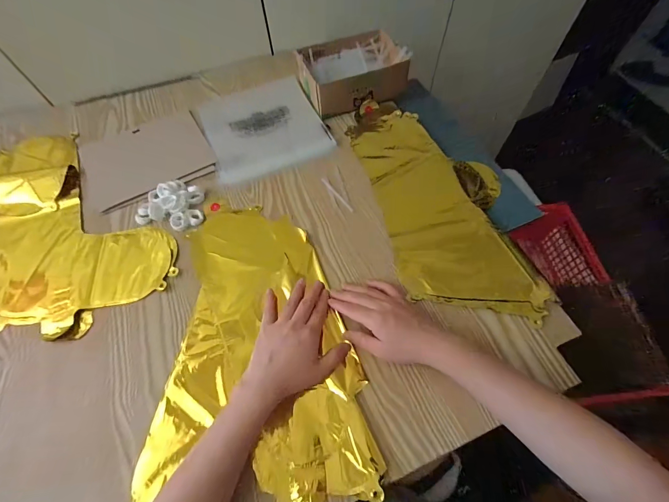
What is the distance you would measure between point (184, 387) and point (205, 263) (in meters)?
0.17

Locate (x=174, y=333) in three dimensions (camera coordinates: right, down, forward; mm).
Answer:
(-210, 107, 408)

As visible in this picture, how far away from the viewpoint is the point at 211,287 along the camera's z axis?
44.0 cm

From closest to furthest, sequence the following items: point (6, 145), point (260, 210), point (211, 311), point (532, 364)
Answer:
point (532, 364) → point (211, 311) → point (260, 210) → point (6, 145)

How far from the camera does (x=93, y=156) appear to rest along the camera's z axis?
22.24 inches

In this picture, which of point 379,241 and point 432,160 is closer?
point 379,241

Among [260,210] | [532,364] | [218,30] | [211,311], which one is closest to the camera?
[532,364]

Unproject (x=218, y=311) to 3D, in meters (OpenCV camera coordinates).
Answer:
(-0.157, 0.081, 0.422)

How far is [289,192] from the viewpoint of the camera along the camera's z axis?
51.7cm

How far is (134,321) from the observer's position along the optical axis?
0.42 metres

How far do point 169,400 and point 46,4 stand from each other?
0.70m

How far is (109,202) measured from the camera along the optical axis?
0.51 m

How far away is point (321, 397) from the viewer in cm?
36.3

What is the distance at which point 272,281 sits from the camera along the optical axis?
17.14 inches

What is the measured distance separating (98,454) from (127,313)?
163 millimetres

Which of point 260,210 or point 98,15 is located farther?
point 98,15

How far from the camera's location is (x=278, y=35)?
704 millimetres

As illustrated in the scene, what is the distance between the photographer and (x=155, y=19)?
2.104 ft

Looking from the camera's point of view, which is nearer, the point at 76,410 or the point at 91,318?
the point at 76,410

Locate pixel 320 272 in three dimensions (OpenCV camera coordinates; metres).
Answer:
(-0.020, 0.031, 0.440)

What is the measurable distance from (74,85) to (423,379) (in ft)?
2.77

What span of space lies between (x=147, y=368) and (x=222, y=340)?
0.308ft

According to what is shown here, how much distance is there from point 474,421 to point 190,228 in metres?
0.46
